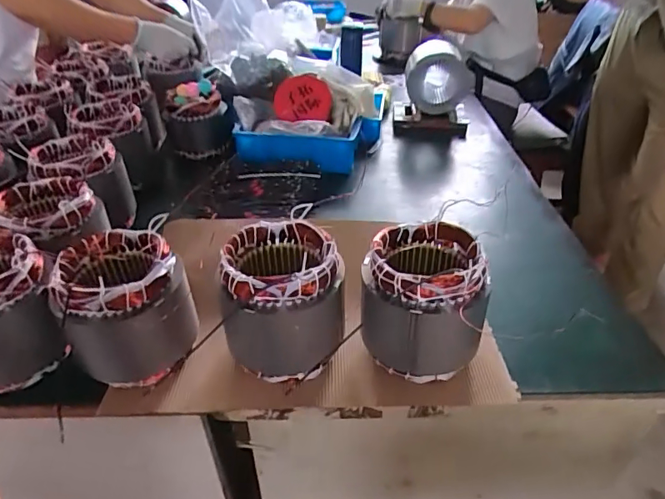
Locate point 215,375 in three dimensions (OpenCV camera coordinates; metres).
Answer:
(-0.150, 0.161, 0.630)

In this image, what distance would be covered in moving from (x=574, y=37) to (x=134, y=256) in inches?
92.15

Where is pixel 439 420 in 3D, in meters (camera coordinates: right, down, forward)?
(0.141, 0.225, 0.645)

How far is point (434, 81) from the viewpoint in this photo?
1.431 metres

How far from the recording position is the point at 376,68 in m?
1.863

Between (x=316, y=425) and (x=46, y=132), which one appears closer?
(x=316, y=425)

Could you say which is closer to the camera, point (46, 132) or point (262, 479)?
point (262, 479)

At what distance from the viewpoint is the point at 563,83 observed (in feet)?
7.580

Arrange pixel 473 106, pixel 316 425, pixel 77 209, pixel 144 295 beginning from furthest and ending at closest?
pixel 473 106
pixel 77 209
pixel 316 425
pixel 144 295

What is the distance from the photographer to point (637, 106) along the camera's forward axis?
1676mm

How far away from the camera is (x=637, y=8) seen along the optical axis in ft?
5.185

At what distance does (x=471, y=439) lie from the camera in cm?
67.6

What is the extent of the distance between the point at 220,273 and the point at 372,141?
762 millimetres

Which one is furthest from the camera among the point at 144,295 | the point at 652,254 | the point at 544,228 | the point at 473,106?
the point at 652,254

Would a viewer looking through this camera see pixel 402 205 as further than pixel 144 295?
Yes

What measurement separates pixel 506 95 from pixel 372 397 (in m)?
1.858

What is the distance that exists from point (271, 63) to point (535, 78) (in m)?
1.457

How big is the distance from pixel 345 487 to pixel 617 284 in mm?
1566

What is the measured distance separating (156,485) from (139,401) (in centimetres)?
20.2

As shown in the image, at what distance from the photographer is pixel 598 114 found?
184.4 cm

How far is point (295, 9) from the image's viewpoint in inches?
68.74

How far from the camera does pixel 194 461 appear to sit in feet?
2.320

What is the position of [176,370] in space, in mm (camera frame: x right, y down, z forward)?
(-207, 160, 651)
